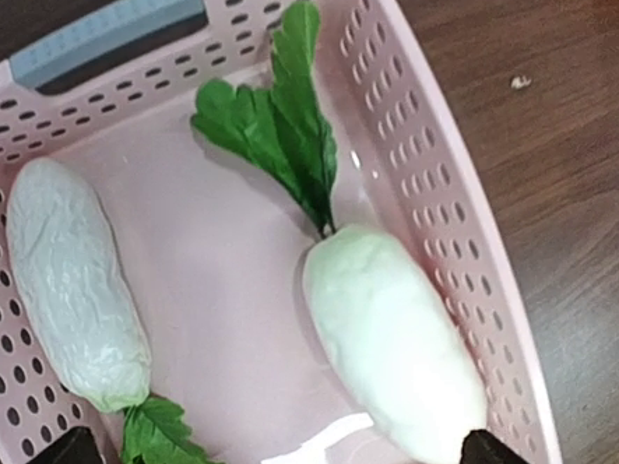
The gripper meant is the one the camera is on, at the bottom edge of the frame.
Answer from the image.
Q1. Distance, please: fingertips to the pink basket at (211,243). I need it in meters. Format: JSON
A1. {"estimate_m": 0.150}

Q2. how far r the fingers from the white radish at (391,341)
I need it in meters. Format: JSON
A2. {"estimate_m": 0.097}

